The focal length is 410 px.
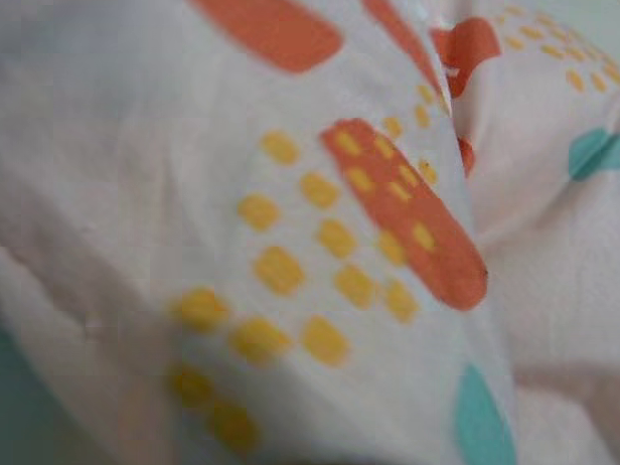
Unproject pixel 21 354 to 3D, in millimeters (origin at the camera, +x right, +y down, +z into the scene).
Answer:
(-49, 21, 70)

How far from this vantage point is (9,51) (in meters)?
0.078

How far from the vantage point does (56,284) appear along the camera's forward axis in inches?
2.80

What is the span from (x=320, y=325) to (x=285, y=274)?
11 mm

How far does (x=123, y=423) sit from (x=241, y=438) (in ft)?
0.065

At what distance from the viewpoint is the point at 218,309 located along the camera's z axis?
2.68 inches

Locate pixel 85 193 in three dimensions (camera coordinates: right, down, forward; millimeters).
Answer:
(-39, -7, 71)

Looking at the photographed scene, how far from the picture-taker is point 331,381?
0.221ft

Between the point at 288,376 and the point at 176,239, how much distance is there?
0.030 metres

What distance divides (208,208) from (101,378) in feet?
0.111

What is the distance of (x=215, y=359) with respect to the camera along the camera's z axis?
67 mm

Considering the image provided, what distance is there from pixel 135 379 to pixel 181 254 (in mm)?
22

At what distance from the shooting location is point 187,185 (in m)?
0.072

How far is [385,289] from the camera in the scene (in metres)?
0.075

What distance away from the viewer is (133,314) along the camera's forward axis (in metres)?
0.069

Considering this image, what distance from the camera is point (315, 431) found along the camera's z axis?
6.4 cm

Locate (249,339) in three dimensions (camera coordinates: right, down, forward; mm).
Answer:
(-10, 17, 67)

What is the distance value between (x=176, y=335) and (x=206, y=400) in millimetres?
12
